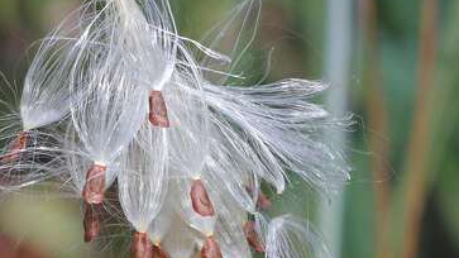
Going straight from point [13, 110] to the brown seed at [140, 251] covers 0.04m.
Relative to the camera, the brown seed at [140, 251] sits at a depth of 0.18m.
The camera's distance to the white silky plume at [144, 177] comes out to 0.18m.
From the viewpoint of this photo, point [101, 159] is 0.18m away.
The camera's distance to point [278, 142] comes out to 0.19m.
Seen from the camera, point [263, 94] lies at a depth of 0.20m.
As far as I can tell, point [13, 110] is 0.20m from the camera.
